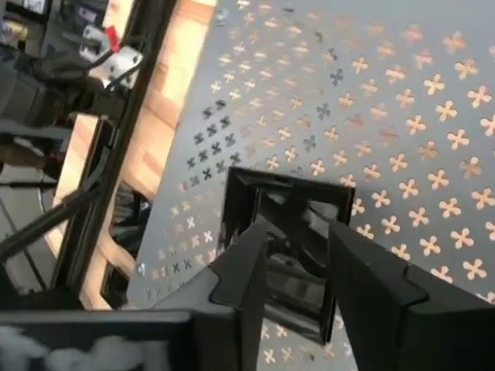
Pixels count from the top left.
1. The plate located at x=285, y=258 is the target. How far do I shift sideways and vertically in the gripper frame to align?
Left by 0.5 cm and down by 2.2 cm
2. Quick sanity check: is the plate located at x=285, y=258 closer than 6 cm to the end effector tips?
Yes
